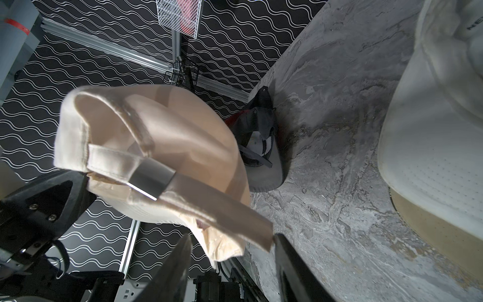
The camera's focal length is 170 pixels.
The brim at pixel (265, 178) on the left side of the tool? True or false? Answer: False
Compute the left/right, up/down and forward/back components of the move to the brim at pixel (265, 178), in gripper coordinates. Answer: 8.8 cm right, 20.4 cm down, 33.7 cm forward
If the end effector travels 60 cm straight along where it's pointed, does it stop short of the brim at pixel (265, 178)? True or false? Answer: False
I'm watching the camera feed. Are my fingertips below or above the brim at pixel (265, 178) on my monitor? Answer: Below
